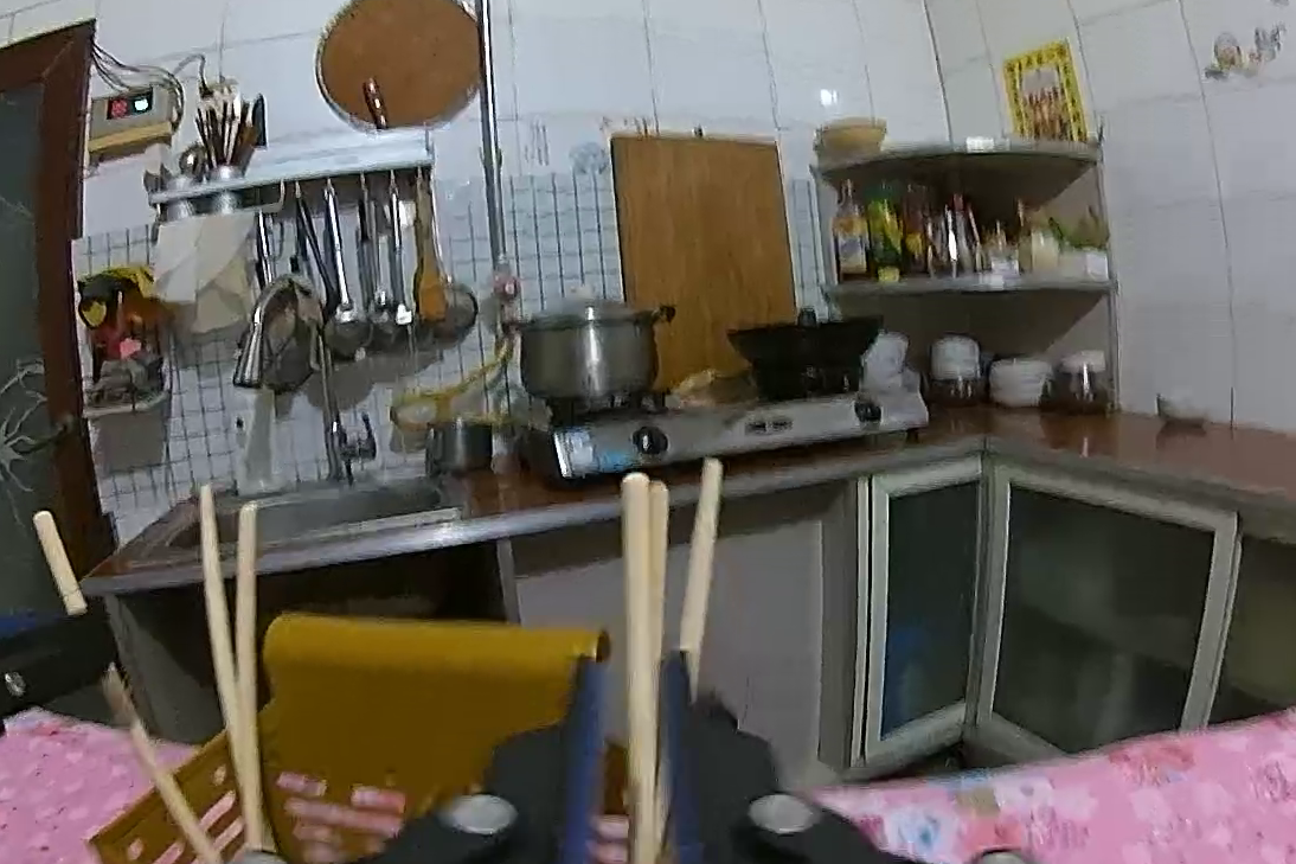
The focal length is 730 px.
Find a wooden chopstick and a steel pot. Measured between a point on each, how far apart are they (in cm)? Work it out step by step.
Wooden chopstick: pixel (172, 788), depth ≈ 16.9 cm
Steel pot: pixel (586, 354), depth ≈ 121.2 cm
Difference in the image plane ≈ 31.2 cm
Depth difference = 121.2 - 16.9 = 104.3 cm
Distance = √(difference in the image plane² + depth difference²) = √(31.2² + 104.3²) = 108.9 cm
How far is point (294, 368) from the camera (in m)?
1.308
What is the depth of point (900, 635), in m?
1.288
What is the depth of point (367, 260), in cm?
133.5
